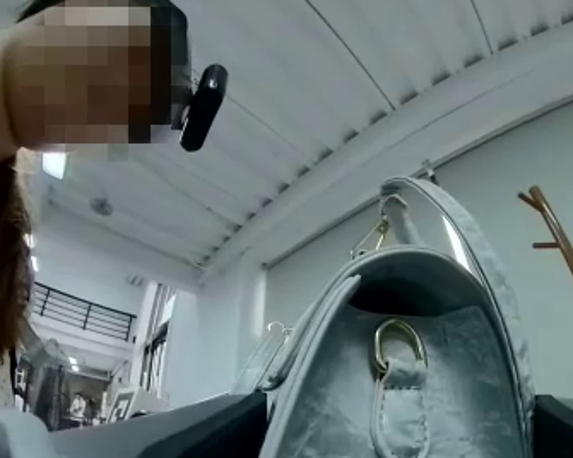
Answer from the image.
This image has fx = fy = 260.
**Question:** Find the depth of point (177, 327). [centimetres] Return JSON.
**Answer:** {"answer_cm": 366}

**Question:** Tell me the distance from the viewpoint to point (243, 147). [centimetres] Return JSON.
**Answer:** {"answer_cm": 206}

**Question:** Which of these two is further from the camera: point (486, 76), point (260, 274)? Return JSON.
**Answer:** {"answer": "point (260, 274)"}

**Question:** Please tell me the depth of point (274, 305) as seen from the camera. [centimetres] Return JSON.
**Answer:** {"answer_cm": 228}

